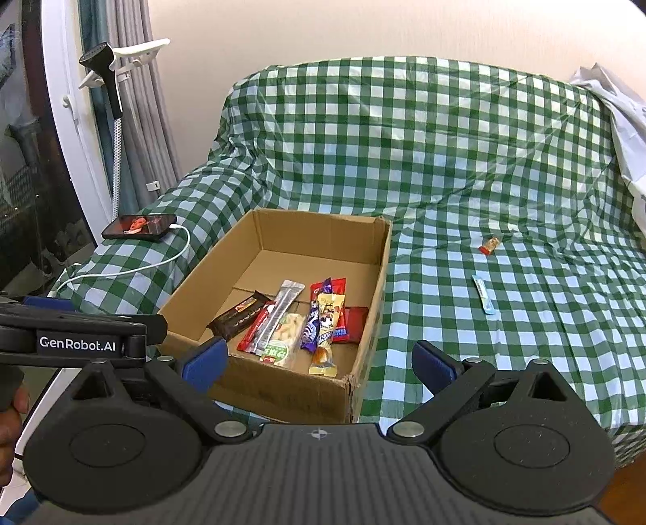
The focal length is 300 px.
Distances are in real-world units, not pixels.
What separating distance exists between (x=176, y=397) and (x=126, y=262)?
467 millimetres

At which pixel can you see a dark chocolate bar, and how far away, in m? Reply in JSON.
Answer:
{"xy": [238, 317], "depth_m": 0.472}

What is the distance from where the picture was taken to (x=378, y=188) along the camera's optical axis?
78.0 centimetres

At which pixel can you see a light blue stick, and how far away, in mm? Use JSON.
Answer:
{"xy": [483, 293], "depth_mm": 518}

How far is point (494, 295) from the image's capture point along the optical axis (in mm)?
520

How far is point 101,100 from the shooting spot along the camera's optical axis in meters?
0.699

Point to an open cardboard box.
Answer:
[375, 282]

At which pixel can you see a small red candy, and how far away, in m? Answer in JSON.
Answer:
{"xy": [490, 244], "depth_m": 0.625}

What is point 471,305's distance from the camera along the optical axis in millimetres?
507

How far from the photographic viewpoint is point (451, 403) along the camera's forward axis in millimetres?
65

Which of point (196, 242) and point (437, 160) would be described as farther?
point (437, 160)

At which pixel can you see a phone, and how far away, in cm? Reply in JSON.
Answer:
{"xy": [139, 226], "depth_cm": 49.4}

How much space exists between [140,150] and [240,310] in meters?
0.733

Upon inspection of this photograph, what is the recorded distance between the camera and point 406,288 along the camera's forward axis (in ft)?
1.836

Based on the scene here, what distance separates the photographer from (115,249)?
45.0 cm

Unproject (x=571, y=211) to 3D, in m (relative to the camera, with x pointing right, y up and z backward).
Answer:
(0.716, 0.167, -0.627)

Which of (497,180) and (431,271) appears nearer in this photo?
(431,271)

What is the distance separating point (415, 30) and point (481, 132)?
1.229 ft

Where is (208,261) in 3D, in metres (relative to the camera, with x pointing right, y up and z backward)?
(-0.182, 0.016, -0.473)

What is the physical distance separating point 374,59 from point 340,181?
1.201ft

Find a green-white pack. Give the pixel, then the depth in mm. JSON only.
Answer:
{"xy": [282, 339], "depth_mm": 418}

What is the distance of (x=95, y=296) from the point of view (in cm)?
36.5

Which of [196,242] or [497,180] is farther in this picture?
[497,180]
